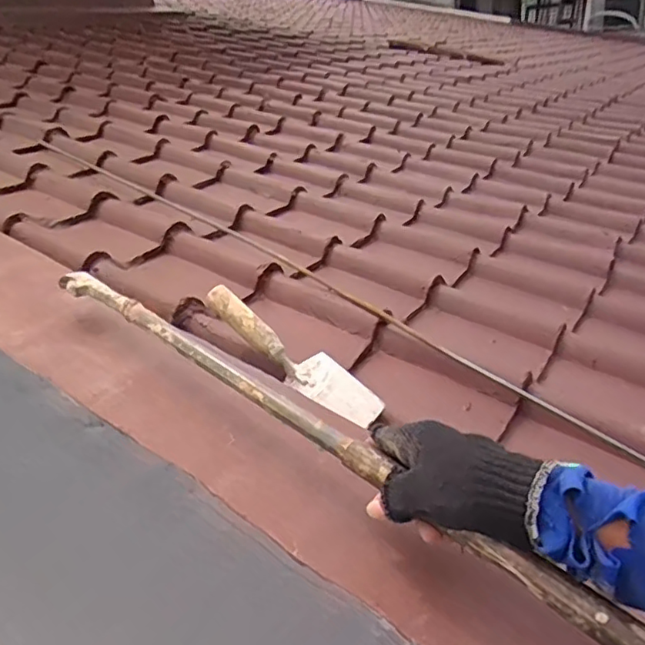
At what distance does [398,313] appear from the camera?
100.8 cm

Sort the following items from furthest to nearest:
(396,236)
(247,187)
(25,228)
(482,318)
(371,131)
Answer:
(371,131) > (247,187) > (396,236) > (25,228) > (482,318)

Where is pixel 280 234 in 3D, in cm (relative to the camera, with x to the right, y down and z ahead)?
(-8.5, -17.9, 117.5)

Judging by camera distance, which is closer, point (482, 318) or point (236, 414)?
point (236, 414)

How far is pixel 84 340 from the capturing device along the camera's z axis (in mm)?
680

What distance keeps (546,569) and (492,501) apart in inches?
2.43

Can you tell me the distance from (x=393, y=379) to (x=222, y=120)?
54.34 inches

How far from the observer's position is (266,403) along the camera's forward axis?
1.739ft

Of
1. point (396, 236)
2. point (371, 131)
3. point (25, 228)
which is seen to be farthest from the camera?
point (371, 131)

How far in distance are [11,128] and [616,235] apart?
159.9 cm

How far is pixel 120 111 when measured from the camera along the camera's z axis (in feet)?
6.221

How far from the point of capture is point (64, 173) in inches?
52.49

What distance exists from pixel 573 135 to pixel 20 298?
7.280ft

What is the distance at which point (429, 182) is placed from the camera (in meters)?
1.614

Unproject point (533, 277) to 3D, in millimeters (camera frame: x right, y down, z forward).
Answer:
(415, -88, 1136)

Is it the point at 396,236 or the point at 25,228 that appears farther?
the point at 396,236

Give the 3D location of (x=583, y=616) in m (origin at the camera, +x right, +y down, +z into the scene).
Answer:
(0.169, 0.190, 0.375)

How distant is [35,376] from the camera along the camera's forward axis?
24.32 inches

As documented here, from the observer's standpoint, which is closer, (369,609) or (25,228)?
(369,609)

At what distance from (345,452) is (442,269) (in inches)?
27.16

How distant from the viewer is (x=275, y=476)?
0.532 meters

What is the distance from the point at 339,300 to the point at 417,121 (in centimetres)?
155.9

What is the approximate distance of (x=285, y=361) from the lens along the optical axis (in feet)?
2.412
